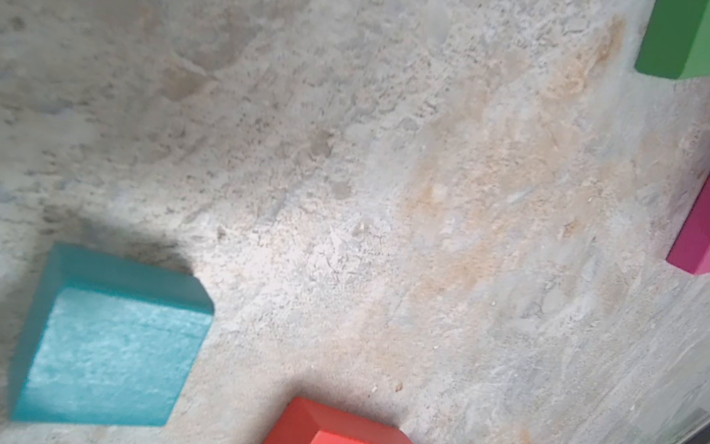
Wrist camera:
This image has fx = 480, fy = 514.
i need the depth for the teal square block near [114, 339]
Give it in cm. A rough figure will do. 8 cm
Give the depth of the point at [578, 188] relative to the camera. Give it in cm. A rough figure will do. 18 cm
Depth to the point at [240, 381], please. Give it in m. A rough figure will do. 0.13 m
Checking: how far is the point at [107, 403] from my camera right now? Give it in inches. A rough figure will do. 3 in
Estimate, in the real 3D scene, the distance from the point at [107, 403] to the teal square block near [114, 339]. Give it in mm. 14 mm
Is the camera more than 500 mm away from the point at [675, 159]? No
